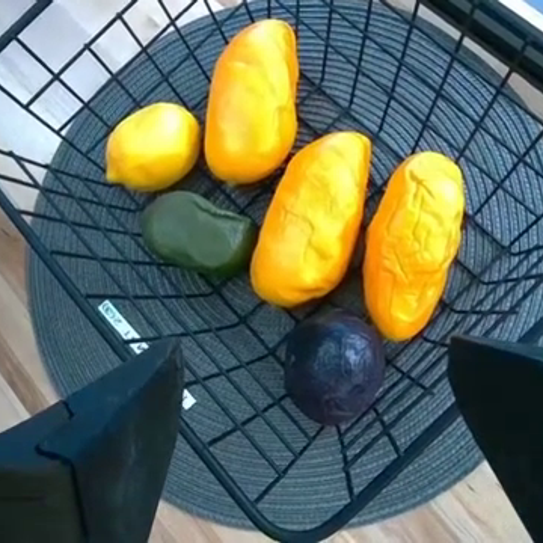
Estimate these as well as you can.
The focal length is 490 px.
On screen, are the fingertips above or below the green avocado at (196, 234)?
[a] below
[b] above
a
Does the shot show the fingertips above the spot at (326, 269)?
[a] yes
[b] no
b
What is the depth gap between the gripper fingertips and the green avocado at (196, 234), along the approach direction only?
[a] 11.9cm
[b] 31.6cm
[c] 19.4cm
c
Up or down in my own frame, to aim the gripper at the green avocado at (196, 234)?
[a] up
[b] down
b
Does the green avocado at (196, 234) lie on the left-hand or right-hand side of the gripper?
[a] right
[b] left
b
